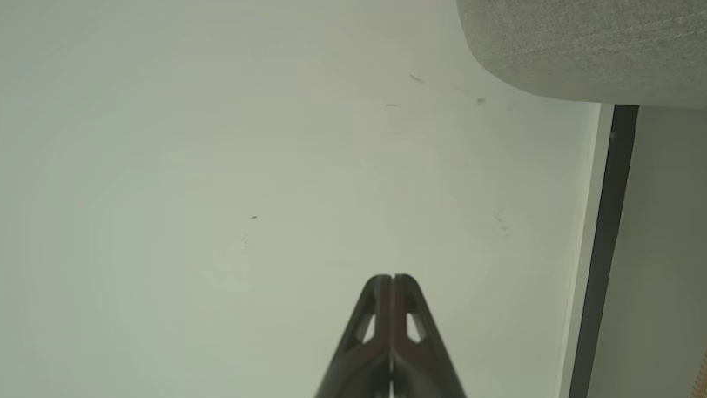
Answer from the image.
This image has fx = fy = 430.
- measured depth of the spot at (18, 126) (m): 0.620
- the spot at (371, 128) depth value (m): 0.617
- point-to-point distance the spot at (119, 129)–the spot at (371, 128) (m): 0.338
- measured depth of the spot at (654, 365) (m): 0.554
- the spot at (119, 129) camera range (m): 0.624
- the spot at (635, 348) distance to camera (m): 0.597
